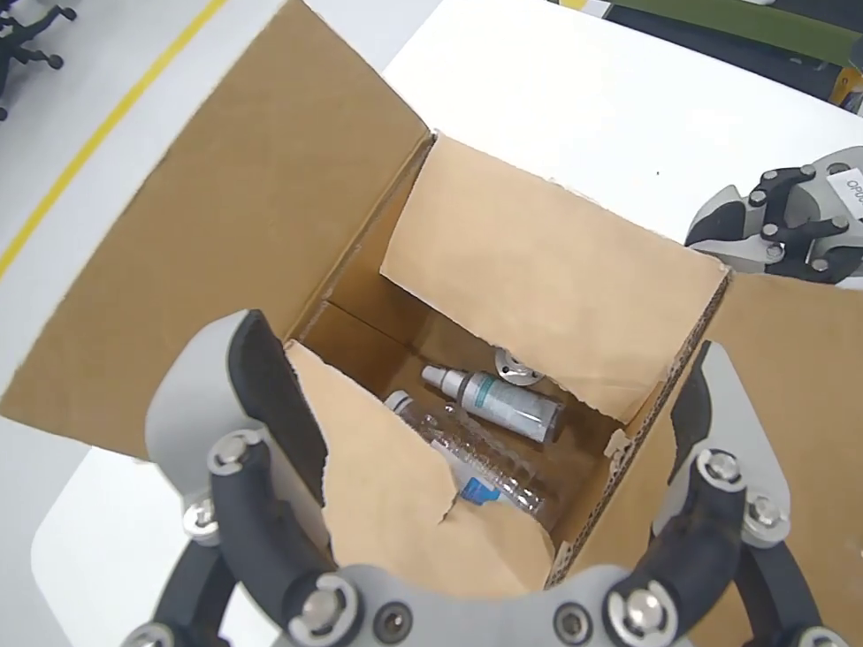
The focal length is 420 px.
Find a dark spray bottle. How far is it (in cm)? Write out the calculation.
Location: (507, 406)
Edge pixels: (423, 370), (558, 426)
Size in the image = sqrt((558 - 423)**2 + (426 - 370)**2) = 146 px
Real size ~ 14.1 cm
Depth = focal length * real size / size in the image = 420 * 14.1 / 146 = 40.6 cm
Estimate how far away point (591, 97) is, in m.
0.49
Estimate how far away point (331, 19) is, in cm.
152.8
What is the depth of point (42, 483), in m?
1.22
